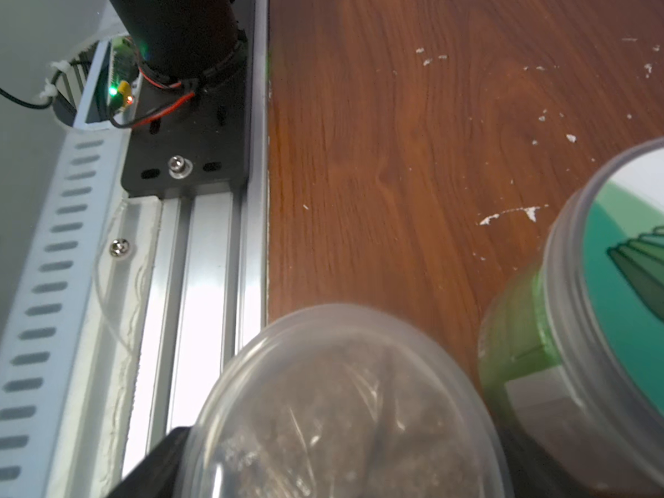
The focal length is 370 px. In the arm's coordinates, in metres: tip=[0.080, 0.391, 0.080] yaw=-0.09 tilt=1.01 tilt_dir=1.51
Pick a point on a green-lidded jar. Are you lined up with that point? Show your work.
Green-lidded jar: pixel (663, 343)
Where the gripper would land, going straight down: (339, 460)
Gap right in the image ≈ 0.072 m
Gap up in the image ≈ 0.019 m
Image right, in the arm's axes = (cos(yaw), sin(yaw)) = (cos(-0.09), sin(-0.09)) = (0.996, -0.090)
Image up, in the arm's axes = (-sin(yaw), cos(yaw)) = (0.090, 0.996)
Move = gap right * image right + gap up * image up = 0.072 * (0.996, -0.090) + 0.019 * (0.090, 0.996) = (0.073, 0.012) m
Goal = tip + move = (0.080, 0.391) + (0.073, 0.012) = (0.153, 0.403) m
Length of the move = sqrt(0.073^2 + 0.012^2) = 0.074 m
Lined up (within 0.02 m)? 0.074 >= 0.02, so no
